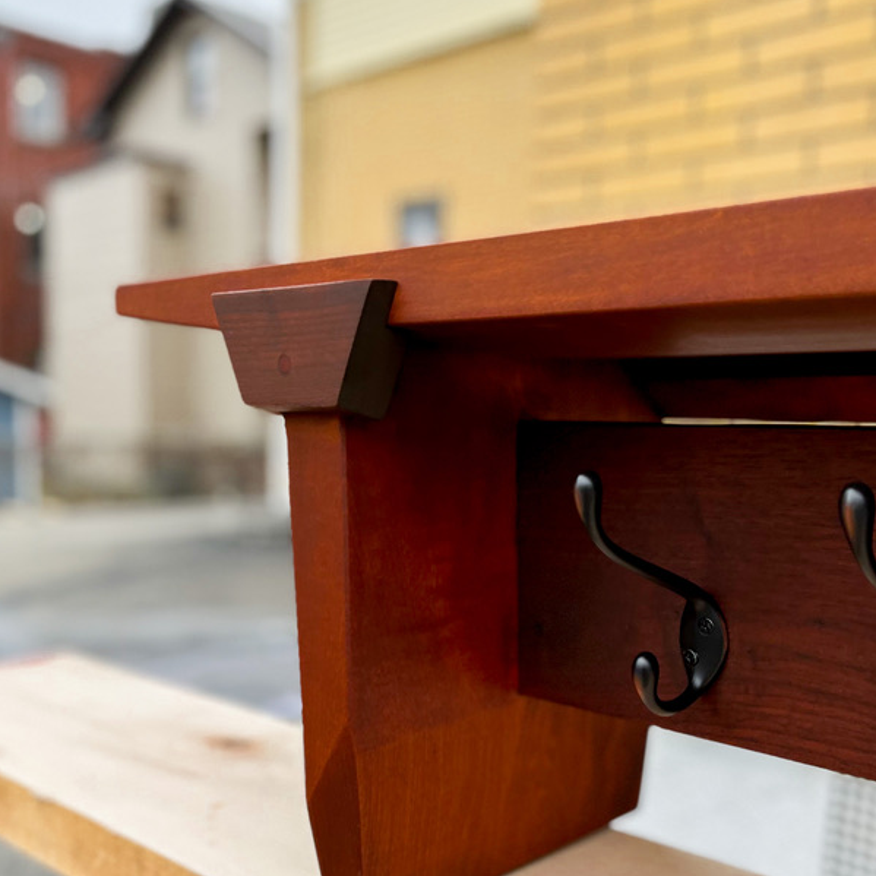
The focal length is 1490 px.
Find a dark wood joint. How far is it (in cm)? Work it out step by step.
Pixel: (313, 345)
Endpoints: (223, 334), (402, 357)
Span in pixels = √((402 − 223)² + (357 − 334)²) = 180 px
Actual span ≈ 5.4 cm
Depth = focal length × actual span / span in pixels = 1490 × 5.4 / 180 = 44.7 cm
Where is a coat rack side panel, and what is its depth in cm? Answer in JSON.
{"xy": [436, 645], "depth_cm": 46.6}
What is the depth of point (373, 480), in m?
0.454
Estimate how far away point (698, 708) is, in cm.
45.8
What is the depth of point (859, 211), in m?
0.409
